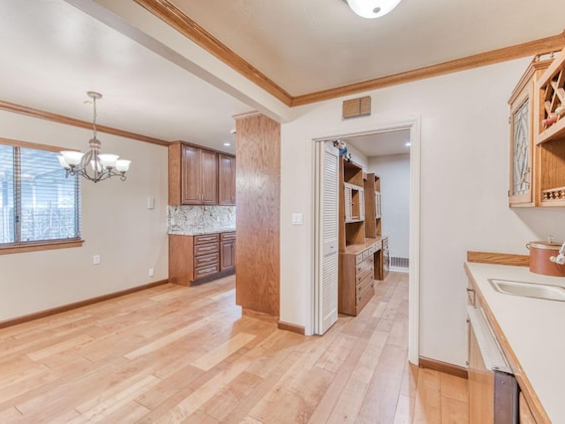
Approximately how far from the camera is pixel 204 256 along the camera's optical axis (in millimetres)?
4761

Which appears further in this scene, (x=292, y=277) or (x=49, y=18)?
(x=292, y=277)

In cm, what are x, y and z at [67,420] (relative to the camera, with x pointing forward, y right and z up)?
(170, -130, -126)

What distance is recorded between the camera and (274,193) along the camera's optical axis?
3.07m

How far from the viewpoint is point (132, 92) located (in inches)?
106

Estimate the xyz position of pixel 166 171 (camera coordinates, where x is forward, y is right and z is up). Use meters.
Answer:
(4.79, -1.97, 0.69)

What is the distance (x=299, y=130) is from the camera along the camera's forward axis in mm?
2819

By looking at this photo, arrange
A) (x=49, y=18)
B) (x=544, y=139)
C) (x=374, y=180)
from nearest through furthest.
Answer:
(x=544, y=139), (x=49, y=18), (x=374, y=180)

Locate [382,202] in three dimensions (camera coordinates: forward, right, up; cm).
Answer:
(573, 203, 19)

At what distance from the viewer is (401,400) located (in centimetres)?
187

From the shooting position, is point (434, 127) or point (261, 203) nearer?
point (434, 127)

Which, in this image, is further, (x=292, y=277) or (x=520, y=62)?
(x=292, y=277)

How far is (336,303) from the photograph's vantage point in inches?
128

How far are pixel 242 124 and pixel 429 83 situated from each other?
6.43 feet

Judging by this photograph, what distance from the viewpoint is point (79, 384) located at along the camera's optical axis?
2045 mm

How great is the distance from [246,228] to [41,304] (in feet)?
8.38

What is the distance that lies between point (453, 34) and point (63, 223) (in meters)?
4.39

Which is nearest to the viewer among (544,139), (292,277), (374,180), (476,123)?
(544,139)

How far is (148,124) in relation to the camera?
12.4 feet

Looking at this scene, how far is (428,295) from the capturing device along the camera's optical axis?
2.23 metres

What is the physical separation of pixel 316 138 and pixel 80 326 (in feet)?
10.5

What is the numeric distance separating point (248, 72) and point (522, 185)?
1986 millimetres

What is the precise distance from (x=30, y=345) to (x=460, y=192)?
398 centimetres
